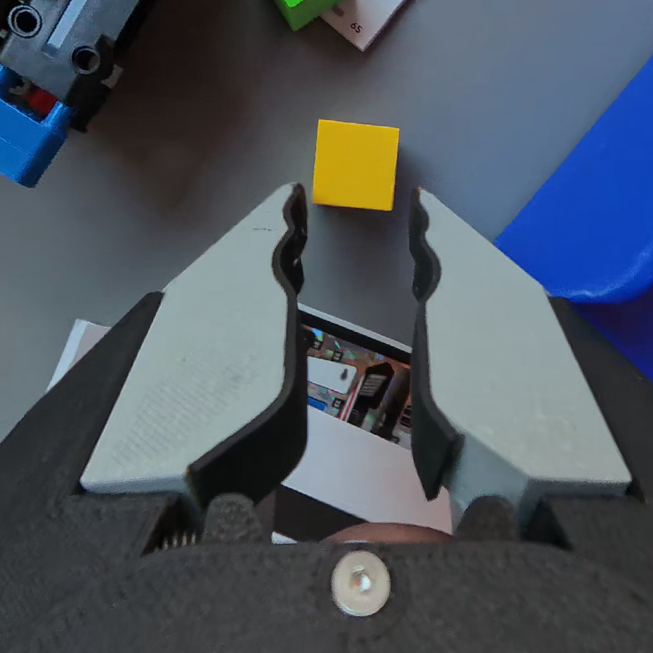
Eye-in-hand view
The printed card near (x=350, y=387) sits 7.5 in from the camera.
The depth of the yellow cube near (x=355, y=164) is 5.6 in.
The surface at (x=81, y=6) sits 4.4 in from the camera.
